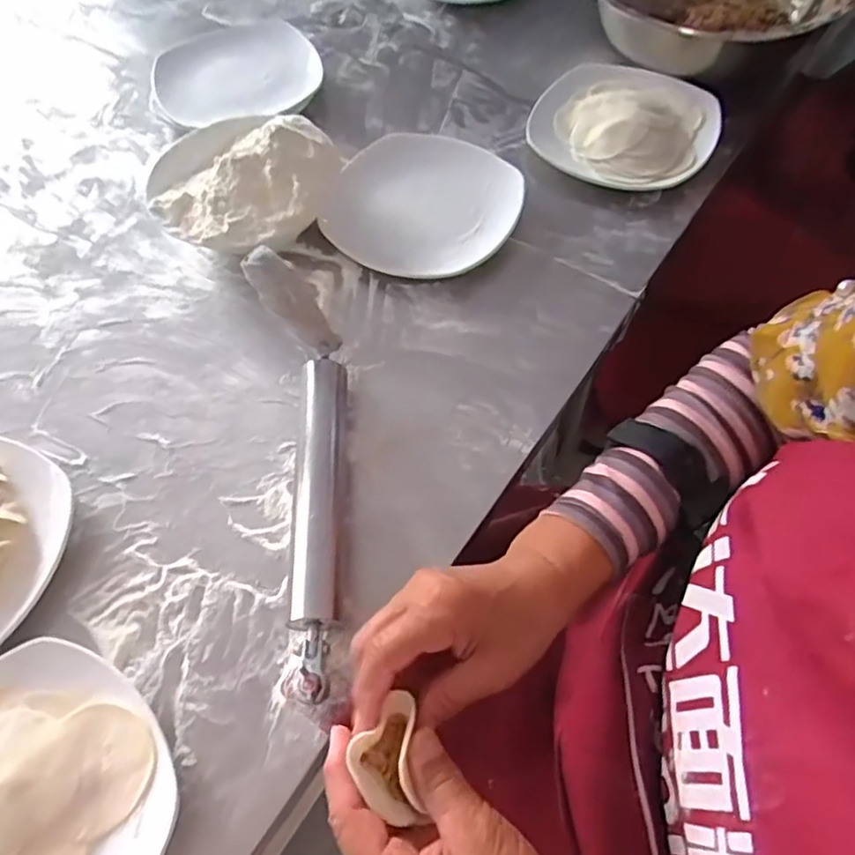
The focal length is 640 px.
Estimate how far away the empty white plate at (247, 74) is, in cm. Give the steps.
Endpoints: (152, 89), (322, 62)
Actual span ≈ 19.8 cm
Apparent span = √((322 − 152)² + (89 − 62)²) = 172 px
Depth = focal length × actual span / apparent span = 640 × 19.8 / 172 = 73.7 cm
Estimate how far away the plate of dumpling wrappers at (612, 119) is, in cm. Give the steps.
Endpoints: (534, 104), (713, 152)
Actual span ≈ 19.5 cm
Apparent span = √((713 − 534)² + (152 − 104)²) = 185 px
Depth = focal length × actual span / apparent span = 640 × 19.5 / 185 = 67.5 cm
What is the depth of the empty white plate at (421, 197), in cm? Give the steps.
Endpoints: (317, 215), (520, 215)
Actual span ≈ 19.4 cm
Apparent span = 520 − 317 = 203 px
Depth = focal length × actual span / apparent span = 640 × 19.4 / 203 = 61.2 cm
